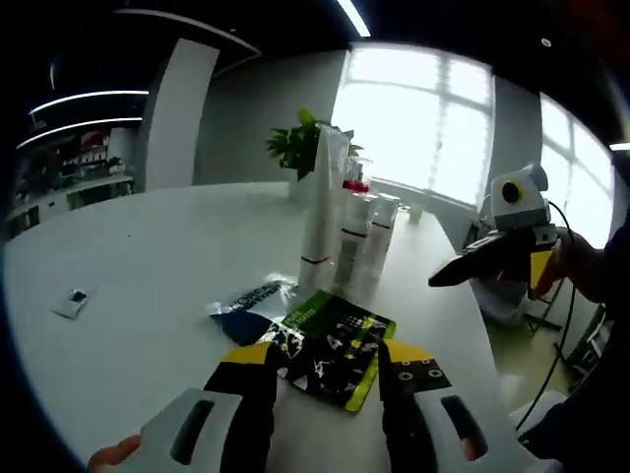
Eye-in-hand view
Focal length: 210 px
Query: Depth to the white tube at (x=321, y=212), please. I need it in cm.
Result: 22.5cm
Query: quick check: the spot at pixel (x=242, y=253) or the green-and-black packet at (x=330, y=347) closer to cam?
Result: The green-and-black packet at (x=330, y=347)
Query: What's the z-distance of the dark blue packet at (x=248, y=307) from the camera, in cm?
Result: 19.1cm
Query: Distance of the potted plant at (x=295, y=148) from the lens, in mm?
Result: 681mm
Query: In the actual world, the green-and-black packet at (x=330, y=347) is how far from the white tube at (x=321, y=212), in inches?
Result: 5.4in
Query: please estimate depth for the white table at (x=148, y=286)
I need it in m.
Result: 0.181m
